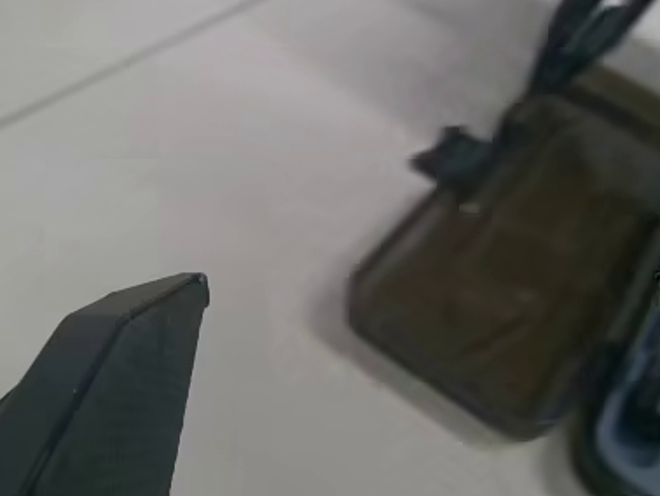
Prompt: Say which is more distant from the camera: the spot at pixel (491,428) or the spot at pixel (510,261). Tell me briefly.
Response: The spot at pixel (510,261).

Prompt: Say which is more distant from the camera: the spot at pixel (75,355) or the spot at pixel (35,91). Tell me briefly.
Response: The spot at pixel (35,91).

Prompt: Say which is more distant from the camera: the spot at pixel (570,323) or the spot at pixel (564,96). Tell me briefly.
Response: The spot at pixel (564,96).

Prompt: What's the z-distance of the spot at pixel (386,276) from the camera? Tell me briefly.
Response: Around 23.6 centimetres.

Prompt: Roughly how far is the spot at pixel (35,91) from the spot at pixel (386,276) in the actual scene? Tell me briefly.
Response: Approximately 16.9 centimetres.

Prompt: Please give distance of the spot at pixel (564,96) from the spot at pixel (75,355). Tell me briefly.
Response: Close to 29.8 centimetres.

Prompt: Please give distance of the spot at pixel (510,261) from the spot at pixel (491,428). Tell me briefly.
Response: Roughly 6.7 centimetres.

